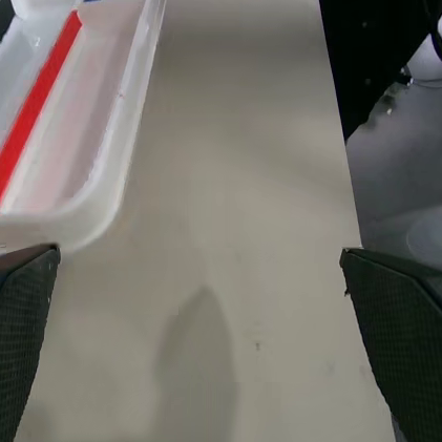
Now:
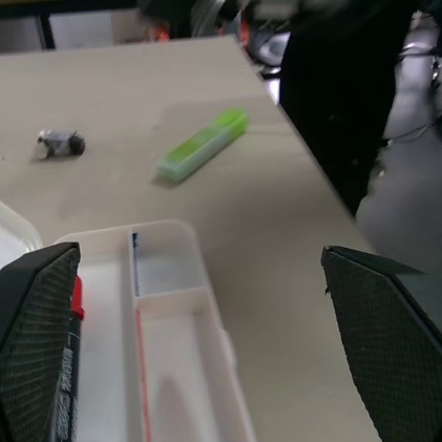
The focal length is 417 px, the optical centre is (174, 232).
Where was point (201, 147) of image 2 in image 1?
out of view
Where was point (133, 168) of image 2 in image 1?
out of view
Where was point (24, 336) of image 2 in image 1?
on the gripper
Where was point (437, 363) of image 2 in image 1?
on the gripper
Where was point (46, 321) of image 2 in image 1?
on the gripper
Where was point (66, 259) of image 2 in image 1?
on the gripper
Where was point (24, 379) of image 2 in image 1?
on the gripper
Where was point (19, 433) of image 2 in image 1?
on the gripper
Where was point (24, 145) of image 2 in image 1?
out of view
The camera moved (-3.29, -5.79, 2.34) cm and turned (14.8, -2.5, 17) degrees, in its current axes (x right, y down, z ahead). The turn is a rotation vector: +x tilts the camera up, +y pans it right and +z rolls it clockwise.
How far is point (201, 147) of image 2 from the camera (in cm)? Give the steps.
In image 1: out of view, so can't triangulate
Estimated depth: about 33.3 cm
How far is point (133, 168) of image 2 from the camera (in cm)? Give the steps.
In image 1: out of view, so can't triangulate
Estimated depth: about 34.2 cm
